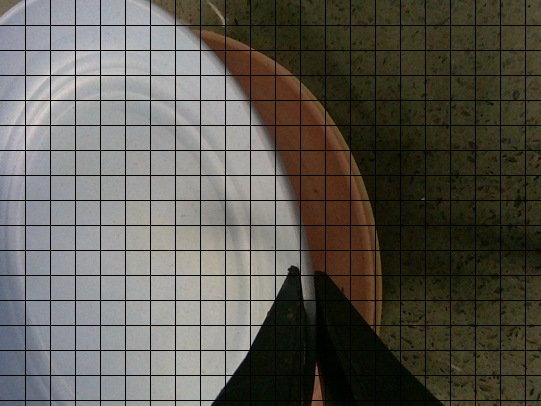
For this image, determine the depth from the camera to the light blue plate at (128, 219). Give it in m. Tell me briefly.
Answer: Roughly 0.140 m from the viewpoint.
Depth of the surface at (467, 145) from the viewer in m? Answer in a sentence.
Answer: I'd estimate 0.126 m.
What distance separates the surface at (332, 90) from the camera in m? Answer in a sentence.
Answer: It's 0.149 m away.
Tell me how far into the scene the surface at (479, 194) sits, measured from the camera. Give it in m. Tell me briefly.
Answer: Looks like 0.125 m.
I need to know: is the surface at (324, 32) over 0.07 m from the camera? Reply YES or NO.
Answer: YES.
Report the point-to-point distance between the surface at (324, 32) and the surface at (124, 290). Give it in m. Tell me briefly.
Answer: About 0.144 m apart.
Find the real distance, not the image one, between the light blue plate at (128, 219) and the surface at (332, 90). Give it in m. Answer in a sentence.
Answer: They're about 0.104 m apart.
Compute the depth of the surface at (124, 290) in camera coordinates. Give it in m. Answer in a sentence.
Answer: The surface at (124, 290) sits about 0.143 m away.
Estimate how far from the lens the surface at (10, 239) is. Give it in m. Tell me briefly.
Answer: Approximately 0.177 m.
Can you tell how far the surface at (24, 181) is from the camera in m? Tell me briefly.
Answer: Approximately 0.171 m.
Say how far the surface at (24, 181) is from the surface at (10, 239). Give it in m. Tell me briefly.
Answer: approx 0.033 m
